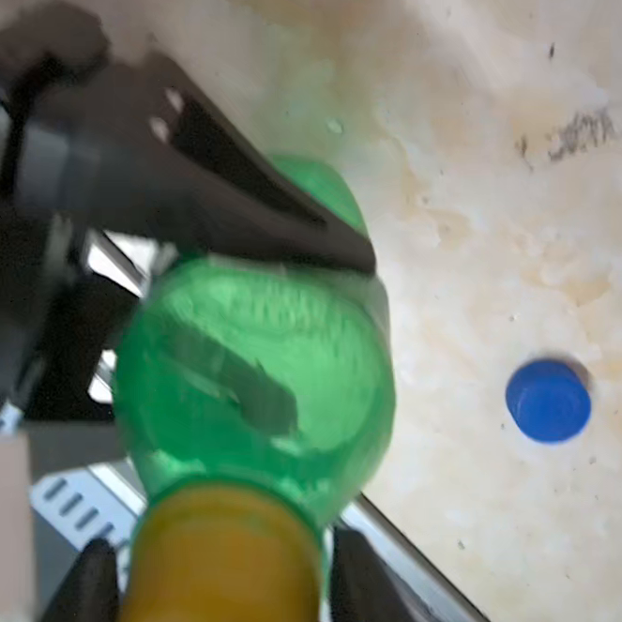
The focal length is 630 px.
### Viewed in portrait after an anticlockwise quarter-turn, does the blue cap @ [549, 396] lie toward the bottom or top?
top

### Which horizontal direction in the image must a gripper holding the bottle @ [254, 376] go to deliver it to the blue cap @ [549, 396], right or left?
right

